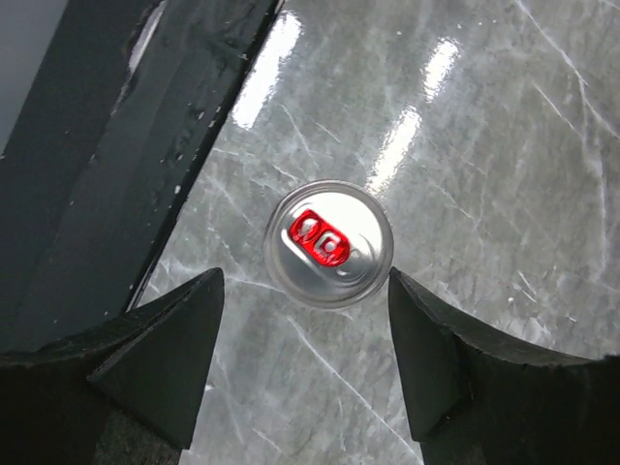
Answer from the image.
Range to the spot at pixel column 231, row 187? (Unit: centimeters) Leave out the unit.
27.5

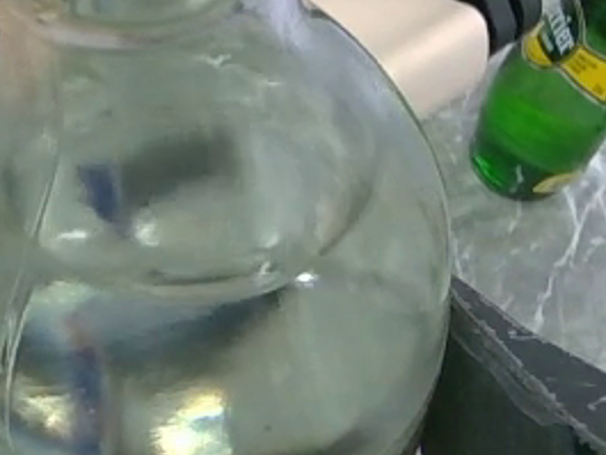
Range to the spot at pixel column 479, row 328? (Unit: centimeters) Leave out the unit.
11.2

